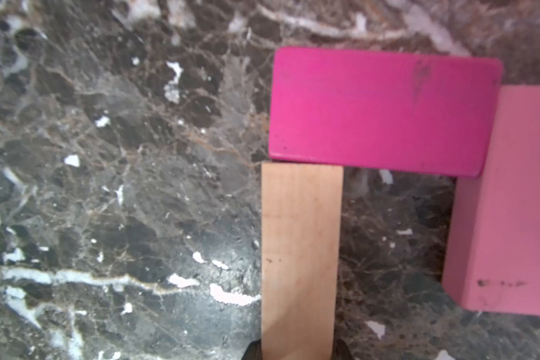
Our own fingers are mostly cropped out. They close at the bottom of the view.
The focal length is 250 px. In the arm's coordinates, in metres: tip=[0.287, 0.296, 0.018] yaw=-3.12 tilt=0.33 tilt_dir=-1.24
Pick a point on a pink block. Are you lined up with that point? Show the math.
Pink block: pixel (531, 203)
Spot straight below the gripper: (294, 351)
Offset right in the picture ≈ 0.067 m
Offset up in the picture ≈ 0.056 m
Picture right, in the arm's axes = (cos(yaw), sin(yaw)) = (cos(-3.12), sin(-3.12)) = (-1.000, -0.022)
Picture up, in the arm's axes = (-sin(yaw), cos(yaw)) = (0.022, -1.000)
Move = offset right × picture right + offset up × picture up = 0.067 × (-1.000, -0.022) + 0.056 × (0.022, -1.000) = (-0.066, -0.057) m
New position = tip + move = (0.287, 0.296) + (-0.066, -0.057) = (0.221, 0.239) m
Distance to move = √((-0.066)² + (-0.057)²) = 0.087 m
Lined up (within 0.02 m)? 0.087 ≥ 0.02, so no
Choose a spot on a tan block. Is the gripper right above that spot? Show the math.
Tan block: pixel (301, 252)
Spot straight below the gripper: (294, 351)
Offset right in the picture ≈ 0.003 m
Offset up in the picture ≈ 0.041 m
Picture right, in the arm's axes = (cos(yaw), sin(yaw)) = (cos(-3.12), sin(-3.12)) = (-1.000, -0.022)
Picture up, in the arm's axes = (-sin(yaw), cos(yaw)) = (0.022, -1.000)
Move = offset right × picture right + offset up × picture up = 0.003 × (-1.000, -0.022) + 0.041 × (0.022, -1.000) = (-0.002, -0.041) m
New position = tip + move = (0.287, 0.296) + (-0.002, -0.041) = (0.285, 0.255) m
Distance to move = √((-0.002)² + (-0.041)²) = 0.041 m
Lined up (within 0.02 m)? 0.041 ≥ 0.02, so no
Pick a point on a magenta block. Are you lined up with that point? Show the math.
Magenta block: pixel (383, 112)
Spot straight below the gripper: (294, 351)
Offset right in the picture ≈ 0.026 m
Offset up in the picture ≈ 0.079 m
Picture right, in the arm's axes = (cos(yaw), sin(yaw)) = (cos(-3.12), sin(-3.12)) = (-1.000, -0.022)
Picture up, in the arm's axes = (-sin(yaw), cos(yaw)) = (0.022, -1.000)
Move = offset right × picture right + offset up × picture up = 0.026 × (-1.000, -0.022) + 0.079 × (0.022, -1.000) = (-0.024, -0.080) m
New position = tip + move = (0.287, 0.296) + (-0.024, -0.080) = (0.263, 0.216) m
Distance to move = √((-0.024)² + (-0.080)²) = 0.084 m
Lined up (within 0.02 m)? 0.084 ≥ 0.02, so no
